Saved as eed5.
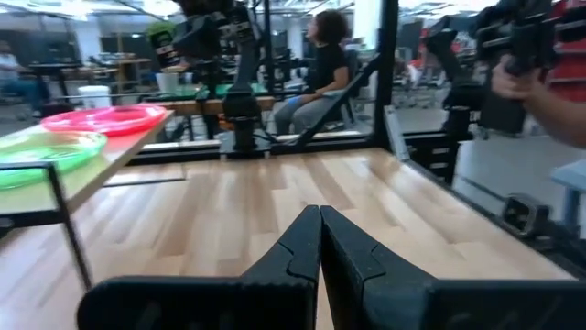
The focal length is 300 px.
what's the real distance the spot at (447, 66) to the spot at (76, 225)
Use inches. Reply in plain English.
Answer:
Going straight from the spot at (447, 66) to the spot at (76, 225) covers 35.7 in.
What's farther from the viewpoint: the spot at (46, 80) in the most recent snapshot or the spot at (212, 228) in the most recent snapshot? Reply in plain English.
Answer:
Measured from the camera, the farther of the spot at (46, 80) in the most recent snapshot and the spot at (212, 228) in the most recent snapshot is the spot at (46, 80) in the most recent snapshot.
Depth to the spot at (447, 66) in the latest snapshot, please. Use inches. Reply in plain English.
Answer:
The distance between the lens and the spot at (447, 66) in the latest snapshot is 31.2 in.
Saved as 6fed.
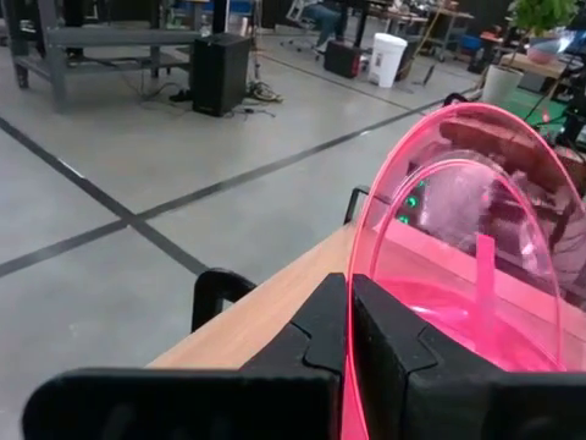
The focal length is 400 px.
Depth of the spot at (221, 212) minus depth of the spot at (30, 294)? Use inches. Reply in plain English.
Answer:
Depth-wise, the spot at (221, 212) exceeds the spot at (30, 294) by 24.8 in.
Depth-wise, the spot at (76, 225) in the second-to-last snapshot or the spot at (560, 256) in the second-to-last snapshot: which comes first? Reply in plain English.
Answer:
Between the spot at (76, 225) in the second-to-last snapshot and the spot at (560, 256) in the second-to-last snapshot, the one closer to the camera is the spot at (560, 256) in the second-to-last snapshot.
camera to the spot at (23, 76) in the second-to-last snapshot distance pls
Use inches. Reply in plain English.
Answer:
The spot at (23, 76) in the second-to-last snapshot appears at a camera distance of 166.2 in.
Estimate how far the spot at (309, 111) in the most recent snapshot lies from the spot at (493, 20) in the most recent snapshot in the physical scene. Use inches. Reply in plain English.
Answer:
Going straight from the spot at (493, 20) in the most recent snapshot to the spot at (309, 111) in the most recent snapshot covers 110.0 in.
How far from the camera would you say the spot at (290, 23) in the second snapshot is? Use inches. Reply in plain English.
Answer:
The spot at (290, 23) in the second snapshot is at a depth of 219.3 in.
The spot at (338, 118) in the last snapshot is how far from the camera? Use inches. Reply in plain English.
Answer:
The depth of the spot at (338, 118) in the last snapshot is 143.3 in.
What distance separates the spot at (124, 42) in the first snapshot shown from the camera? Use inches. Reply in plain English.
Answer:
The estimated depth of the spot at (124, 42) in the first snapshot shown from the camera is 178.9 in.
